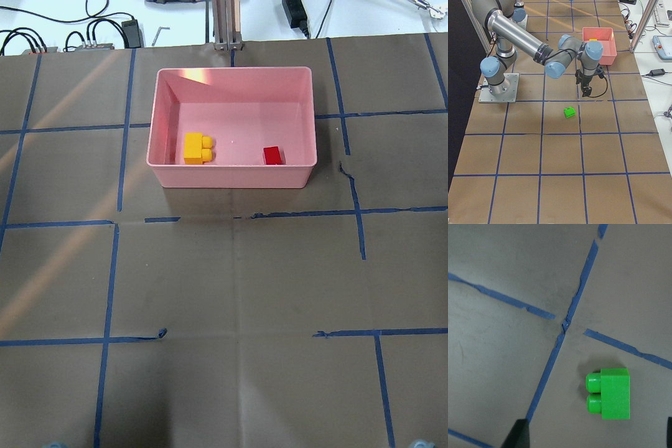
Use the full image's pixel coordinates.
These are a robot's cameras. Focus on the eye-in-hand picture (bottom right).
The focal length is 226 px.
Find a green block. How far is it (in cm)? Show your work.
Location: (611, 393)
Edges: (607, 368), (607, 418)
Size in the image = 418 − 368 = 50 px
True size ≈ 6.6 cm
Distance from the camera = focal length × true size ÷ size in the image = 226 × 6.6 ÷ 50 = 29.8 cm
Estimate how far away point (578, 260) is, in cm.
29.1
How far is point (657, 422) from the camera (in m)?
0.331
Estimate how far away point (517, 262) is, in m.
0.298
